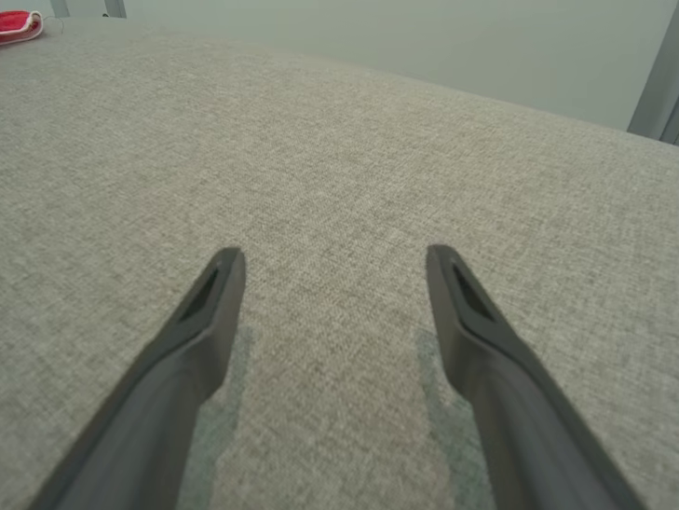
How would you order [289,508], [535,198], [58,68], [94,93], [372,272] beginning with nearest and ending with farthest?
[289,508], [372,272], [535,198], [94,93], [58,68]

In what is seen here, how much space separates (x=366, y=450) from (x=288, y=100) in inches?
7.13

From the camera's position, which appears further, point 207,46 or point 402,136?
point 207,46

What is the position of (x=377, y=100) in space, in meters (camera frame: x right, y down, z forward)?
(0.020, -0.081, 0.237)

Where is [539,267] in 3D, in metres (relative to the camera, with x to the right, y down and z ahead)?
(0.057, 0.003, 0.133)

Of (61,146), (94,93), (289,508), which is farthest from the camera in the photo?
(94,93)

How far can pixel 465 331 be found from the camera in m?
0.084

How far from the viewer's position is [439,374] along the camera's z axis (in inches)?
4.16

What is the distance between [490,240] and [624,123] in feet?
1.528

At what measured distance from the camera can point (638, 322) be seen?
0.119 metres

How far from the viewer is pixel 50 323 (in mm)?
114

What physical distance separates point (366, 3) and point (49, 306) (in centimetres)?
60.4

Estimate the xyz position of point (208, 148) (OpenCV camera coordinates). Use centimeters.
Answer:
(-5.4, -4.3, 18.4)

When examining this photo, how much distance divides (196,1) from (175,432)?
2.877 ft

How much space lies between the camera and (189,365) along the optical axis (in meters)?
0.076

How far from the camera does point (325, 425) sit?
0.314 ft

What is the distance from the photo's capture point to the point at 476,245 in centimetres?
14.0

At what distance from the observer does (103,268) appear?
0.129m

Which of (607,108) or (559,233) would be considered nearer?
(559,233)

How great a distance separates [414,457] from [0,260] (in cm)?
12.7

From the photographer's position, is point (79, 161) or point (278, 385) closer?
point (278, 385)

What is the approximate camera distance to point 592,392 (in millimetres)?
103

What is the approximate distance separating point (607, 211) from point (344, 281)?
98 millimetres
